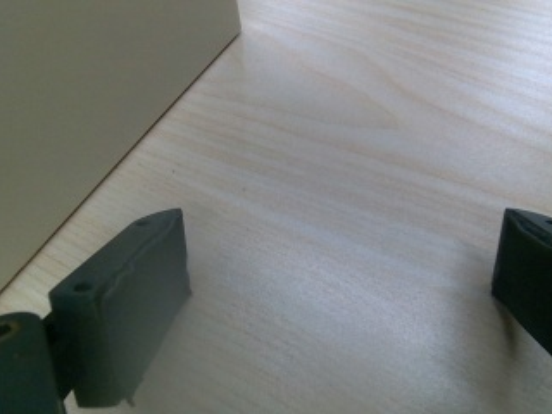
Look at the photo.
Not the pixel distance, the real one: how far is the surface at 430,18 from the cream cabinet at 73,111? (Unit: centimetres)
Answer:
17.2 centimetres
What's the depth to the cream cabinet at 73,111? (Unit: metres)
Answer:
0.135 metres
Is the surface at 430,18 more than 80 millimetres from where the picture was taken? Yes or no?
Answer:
Yes
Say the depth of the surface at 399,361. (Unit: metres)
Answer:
0.108 metres
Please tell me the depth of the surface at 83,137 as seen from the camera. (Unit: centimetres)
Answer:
14.2 centimetres
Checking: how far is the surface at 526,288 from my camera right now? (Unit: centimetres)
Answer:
7.8 centimetres
